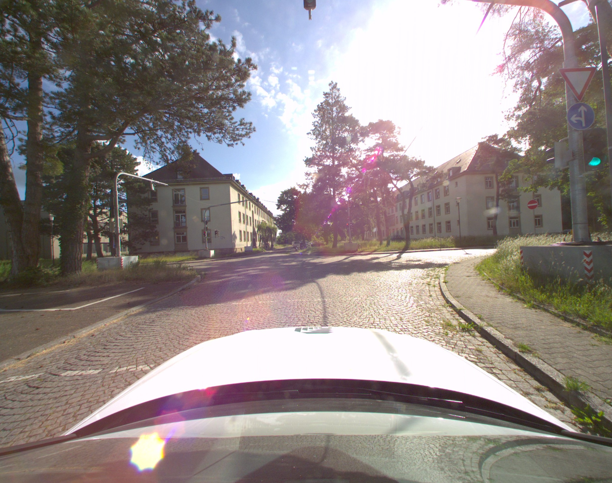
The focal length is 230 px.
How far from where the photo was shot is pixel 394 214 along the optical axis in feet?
228

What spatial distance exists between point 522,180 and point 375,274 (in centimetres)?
745

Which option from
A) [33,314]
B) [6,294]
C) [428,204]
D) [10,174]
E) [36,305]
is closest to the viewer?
[33,314]

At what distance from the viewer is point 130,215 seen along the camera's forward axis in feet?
121

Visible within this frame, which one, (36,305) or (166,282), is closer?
(36,305)

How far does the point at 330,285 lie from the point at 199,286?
5.17m

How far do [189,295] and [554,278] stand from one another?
30.5 feet

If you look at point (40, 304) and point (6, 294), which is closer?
point (40, 304)

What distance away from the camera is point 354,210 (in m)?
29.5

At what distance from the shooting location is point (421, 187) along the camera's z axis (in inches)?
974

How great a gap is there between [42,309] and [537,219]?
57578 mm

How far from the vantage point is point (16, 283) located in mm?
9462

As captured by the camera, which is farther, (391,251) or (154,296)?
(391,251)

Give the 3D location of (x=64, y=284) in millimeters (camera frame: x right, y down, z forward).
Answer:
(-10210, 1820, 9511)

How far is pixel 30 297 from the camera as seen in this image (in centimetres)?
743

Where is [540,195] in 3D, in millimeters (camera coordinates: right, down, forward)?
(39934, -7691, 39768)

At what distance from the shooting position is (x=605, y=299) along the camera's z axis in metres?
3.57

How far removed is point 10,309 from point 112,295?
2055 millimetres

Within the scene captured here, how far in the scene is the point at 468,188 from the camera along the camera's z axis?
1538 inches

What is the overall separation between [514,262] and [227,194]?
3777 cm

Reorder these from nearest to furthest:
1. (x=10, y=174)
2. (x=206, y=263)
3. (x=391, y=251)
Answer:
(x=10, y=174) → (x=206, y=263) → (x=391, y=251)

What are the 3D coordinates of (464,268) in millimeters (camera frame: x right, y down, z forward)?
(6790, 1243, 10101)

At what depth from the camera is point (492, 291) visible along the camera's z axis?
5.75m
